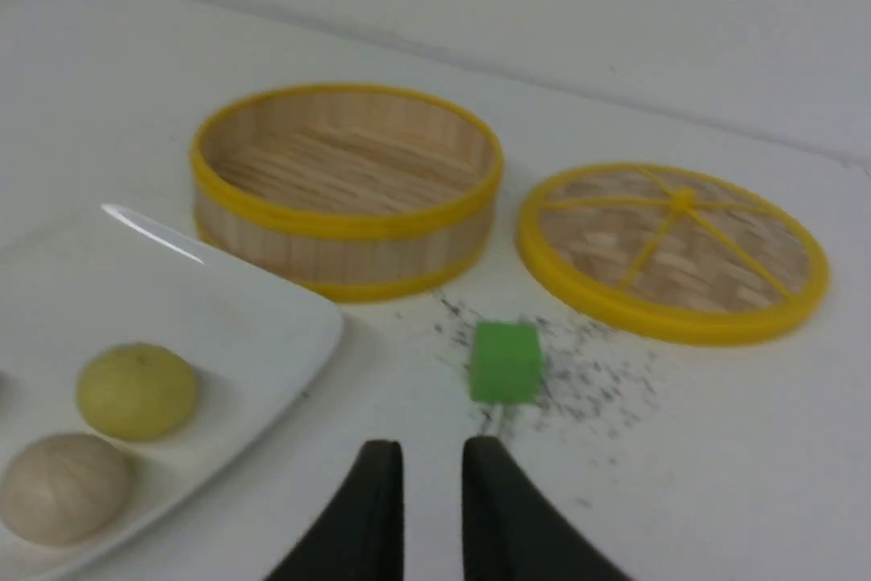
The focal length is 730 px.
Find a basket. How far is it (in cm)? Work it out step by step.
Position in the image: (347, 241)
Edge pixels: (194, 182), (495, 202)
Size in pixels = sqrt((495 - 194)^2 + (202 - 182)^2) = 302 px
True size: about 20.2 cm
Distance from the camera = focal length * true size / size in pixels = 730 * 20.2 / 302 = 48.8 cm
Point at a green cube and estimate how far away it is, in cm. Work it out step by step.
Position in the image: (504, 362)
Edge pixels: (504, 404), (508, 322)
Size in pixels = sqrt((508 - 504)^2 + (404 - 322)^2) = 82 px
True size: about 4.6 cm
Distance from the camera = focal length * true size / size in pixels = 730 * 4.6 / 82 = 41.0 cm
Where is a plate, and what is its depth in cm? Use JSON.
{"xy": [193, 283], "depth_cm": 47.2}
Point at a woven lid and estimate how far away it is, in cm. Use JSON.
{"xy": [672, 249], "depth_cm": 49.6}
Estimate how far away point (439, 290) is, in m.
0.50
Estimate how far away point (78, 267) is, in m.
0.48
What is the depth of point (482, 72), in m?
0.83
